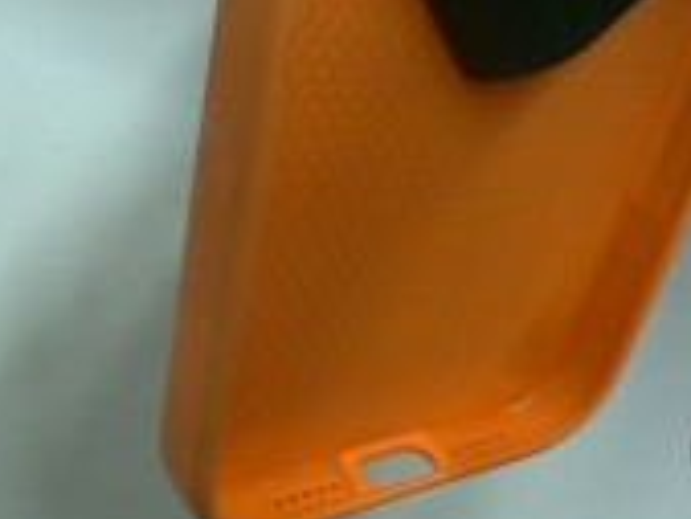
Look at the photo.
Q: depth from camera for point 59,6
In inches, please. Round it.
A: 11
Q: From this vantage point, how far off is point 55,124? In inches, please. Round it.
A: 10
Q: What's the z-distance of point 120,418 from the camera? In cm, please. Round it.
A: 21
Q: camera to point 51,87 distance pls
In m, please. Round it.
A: 0.27
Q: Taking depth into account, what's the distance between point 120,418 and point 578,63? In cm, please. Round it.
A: 14
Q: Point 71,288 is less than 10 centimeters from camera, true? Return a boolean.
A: false
